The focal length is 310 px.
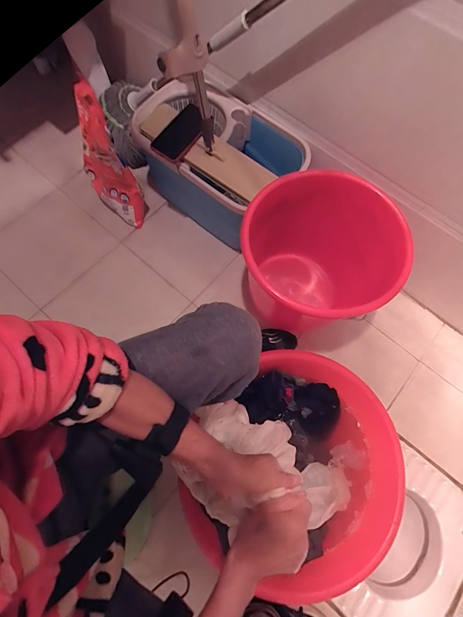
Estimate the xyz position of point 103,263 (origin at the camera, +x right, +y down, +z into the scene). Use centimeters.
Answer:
(-38.2, -13.4, 92.5)

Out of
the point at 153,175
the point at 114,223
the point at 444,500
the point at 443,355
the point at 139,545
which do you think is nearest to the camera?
the point at 139,545

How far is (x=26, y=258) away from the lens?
3.507 ft

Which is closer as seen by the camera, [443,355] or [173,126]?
[173,126]

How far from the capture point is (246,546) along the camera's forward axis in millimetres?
371

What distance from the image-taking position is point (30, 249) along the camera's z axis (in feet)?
3.506

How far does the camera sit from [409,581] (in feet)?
2.603

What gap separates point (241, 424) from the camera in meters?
0.674

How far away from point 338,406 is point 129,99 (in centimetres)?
113.7

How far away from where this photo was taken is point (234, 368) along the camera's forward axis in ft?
1.260

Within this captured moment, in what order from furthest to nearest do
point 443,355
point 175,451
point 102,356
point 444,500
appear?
point 443,355 → point 444,500 → point 175,451 → point 102,356

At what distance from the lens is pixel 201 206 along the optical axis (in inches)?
49.93

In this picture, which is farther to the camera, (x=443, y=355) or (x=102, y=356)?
(x=443, y=355)

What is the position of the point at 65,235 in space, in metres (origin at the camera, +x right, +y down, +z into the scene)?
(-0.554, -0.244, 1.036)

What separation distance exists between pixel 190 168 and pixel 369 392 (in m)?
0.703

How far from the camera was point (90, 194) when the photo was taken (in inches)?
40.73

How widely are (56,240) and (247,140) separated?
2.294 feet

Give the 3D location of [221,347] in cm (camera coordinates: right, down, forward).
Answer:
(-1.2, 4.7, 37.5)

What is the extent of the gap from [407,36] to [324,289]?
608 millimetres

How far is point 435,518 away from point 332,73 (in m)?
1.090

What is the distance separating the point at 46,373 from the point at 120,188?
2.552 feet

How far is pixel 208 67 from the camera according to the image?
0.718 m
